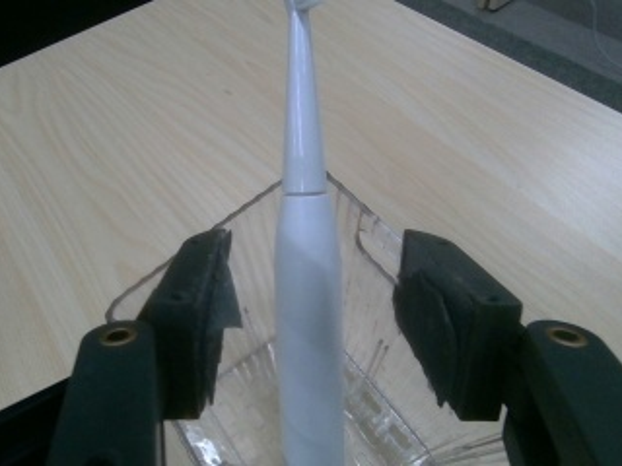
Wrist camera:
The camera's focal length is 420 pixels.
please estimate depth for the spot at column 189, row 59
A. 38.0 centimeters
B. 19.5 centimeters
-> A. 38.0 centimeters
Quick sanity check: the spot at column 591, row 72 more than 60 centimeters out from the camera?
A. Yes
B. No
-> A. Yes
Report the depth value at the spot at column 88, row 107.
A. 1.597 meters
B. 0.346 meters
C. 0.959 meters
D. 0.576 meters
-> B. 0.346 meters
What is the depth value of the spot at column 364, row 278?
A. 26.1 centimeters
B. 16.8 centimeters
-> B. 16.8 centimeters
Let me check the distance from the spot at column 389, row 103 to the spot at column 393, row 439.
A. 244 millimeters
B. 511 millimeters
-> A. 244 millimeters
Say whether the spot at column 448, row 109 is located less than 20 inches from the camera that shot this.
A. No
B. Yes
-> B. Yes
